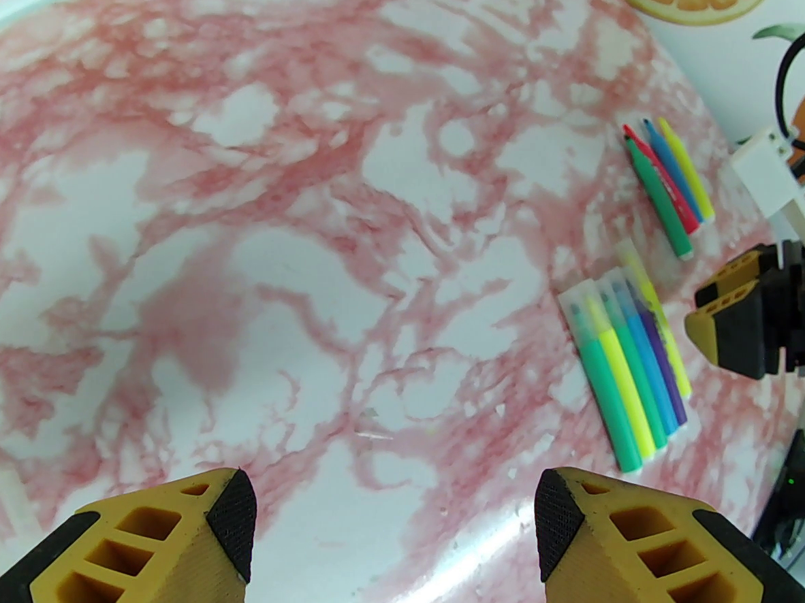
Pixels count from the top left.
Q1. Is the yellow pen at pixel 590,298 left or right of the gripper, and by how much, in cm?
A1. About 13.6 cm right.

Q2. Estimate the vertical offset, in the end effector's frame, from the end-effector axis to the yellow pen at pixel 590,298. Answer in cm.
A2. Go 5.7 cm down.

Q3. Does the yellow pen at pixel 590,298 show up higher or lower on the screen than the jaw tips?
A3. The yellow pen at pixel 590,298 is higher in the picture.

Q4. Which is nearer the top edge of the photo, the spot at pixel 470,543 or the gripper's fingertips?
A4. The gripper's fingertips are nearer the top of the photo than the spot at pixel 470,543.

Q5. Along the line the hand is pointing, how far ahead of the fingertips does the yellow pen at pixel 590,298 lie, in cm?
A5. Close to 16.5 cm.

